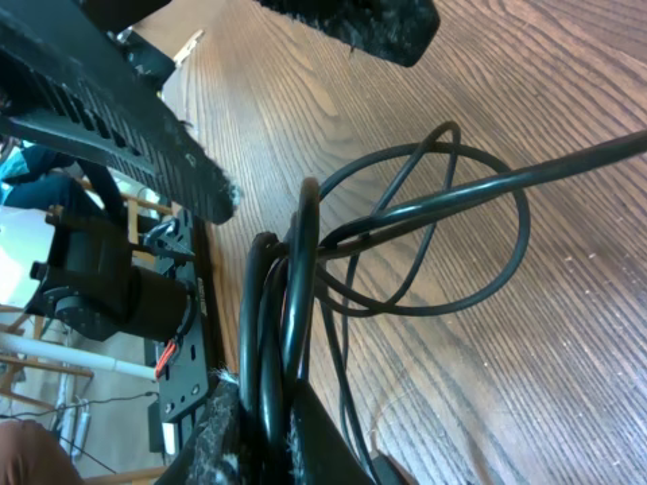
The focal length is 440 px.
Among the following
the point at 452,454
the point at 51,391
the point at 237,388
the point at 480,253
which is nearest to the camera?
the point at 237,388

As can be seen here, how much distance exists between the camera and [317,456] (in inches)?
2.47

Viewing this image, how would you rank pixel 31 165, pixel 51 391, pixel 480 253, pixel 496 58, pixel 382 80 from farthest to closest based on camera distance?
pixel 51 391, pixel 31 165, pixel 382 80, pixel 496 58, pixel 480 253

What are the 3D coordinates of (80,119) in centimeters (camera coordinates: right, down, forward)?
(-5.9, -3.0, 10.0)

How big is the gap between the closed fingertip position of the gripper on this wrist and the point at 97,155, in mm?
73

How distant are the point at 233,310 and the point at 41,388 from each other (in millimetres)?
2718

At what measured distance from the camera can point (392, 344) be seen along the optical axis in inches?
11.68

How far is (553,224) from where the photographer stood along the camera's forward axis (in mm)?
262

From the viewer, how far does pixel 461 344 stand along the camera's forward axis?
0.27 m

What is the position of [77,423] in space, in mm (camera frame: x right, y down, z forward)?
(-1258, 930, 2109)

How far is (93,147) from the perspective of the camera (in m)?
0.10

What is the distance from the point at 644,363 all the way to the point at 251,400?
0.21m

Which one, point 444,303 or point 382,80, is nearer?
point 444,303

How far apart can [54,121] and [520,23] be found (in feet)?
1.10

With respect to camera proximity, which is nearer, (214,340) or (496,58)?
(496,58)

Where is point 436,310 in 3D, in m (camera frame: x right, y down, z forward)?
(0.070, 0.043, 0.284)

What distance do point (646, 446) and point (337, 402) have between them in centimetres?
16.7

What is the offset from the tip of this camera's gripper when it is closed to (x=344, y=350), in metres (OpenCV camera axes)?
(0.024, 0.044, 0.224)

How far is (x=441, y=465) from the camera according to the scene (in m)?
0.25

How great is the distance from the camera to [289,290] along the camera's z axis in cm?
9.2

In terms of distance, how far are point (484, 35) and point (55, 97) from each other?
33.5 centimetres

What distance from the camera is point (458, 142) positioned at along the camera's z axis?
1.043 feet

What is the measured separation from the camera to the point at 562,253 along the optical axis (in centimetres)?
25.3

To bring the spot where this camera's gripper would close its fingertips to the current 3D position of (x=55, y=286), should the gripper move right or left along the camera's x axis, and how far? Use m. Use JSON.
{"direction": "left", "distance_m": 0.185}

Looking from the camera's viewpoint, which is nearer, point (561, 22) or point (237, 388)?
point (237, 388)

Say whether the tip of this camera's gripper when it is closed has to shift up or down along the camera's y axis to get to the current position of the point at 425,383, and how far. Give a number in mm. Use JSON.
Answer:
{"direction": "down", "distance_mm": 51}

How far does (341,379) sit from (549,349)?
0.13 m
